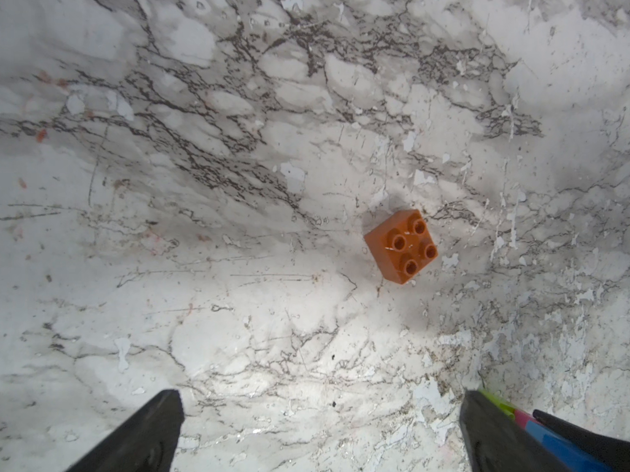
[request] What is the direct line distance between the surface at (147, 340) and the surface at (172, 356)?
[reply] 1.5 centimetres.
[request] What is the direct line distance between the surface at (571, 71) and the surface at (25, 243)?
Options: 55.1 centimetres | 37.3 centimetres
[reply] 37.3 centimetres
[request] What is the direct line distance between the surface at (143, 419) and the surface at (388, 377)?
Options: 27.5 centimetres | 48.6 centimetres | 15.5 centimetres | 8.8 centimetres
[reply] 15.5 centimetres
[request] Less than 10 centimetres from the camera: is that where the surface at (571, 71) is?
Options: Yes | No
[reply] No
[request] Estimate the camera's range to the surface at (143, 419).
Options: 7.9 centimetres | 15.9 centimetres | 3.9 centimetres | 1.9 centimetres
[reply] 7.9 centimetres
